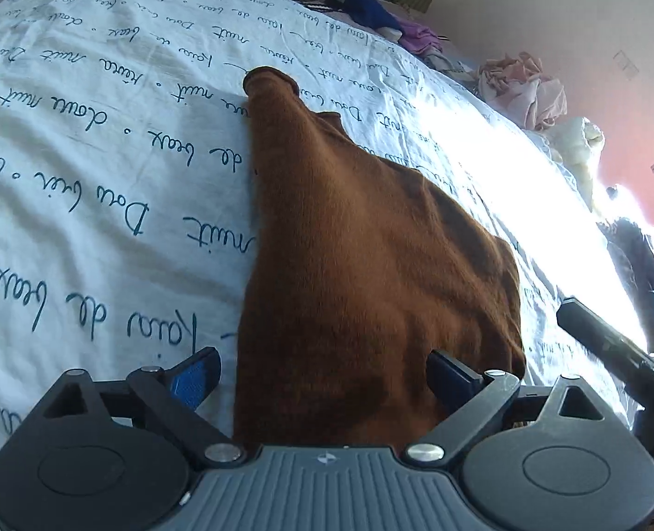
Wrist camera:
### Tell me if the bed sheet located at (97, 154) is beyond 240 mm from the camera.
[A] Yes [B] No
B

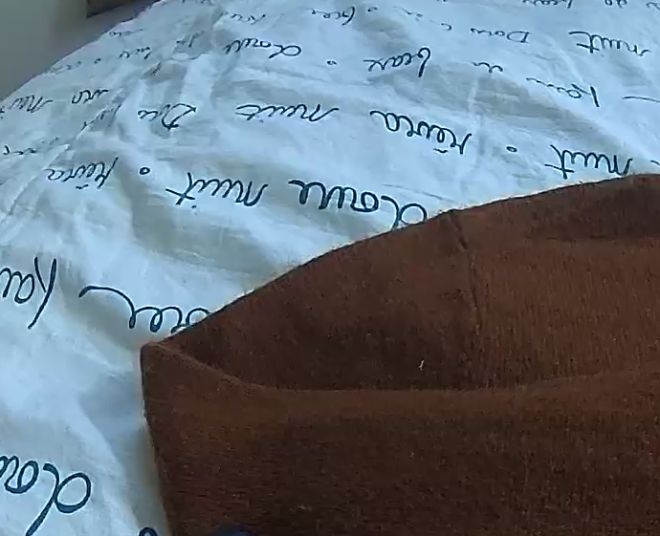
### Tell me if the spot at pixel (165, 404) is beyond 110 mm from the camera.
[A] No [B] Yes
B

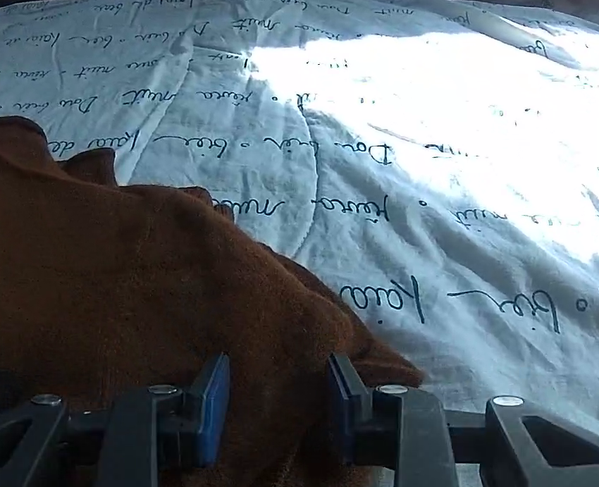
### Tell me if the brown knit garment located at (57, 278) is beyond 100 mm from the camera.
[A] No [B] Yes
B

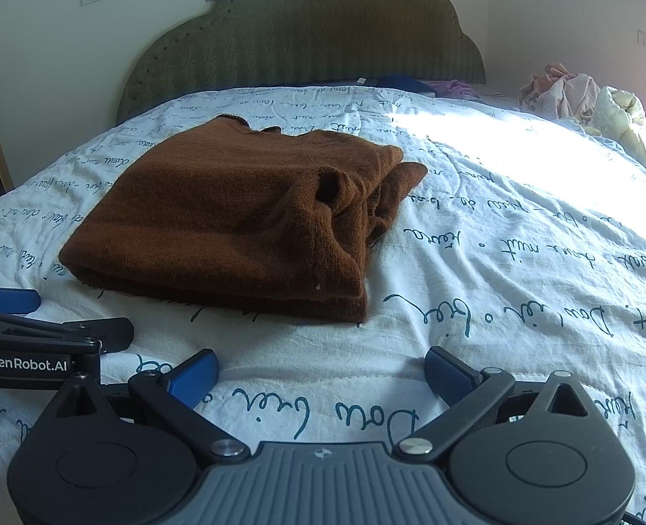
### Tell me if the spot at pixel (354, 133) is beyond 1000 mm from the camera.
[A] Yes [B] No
B

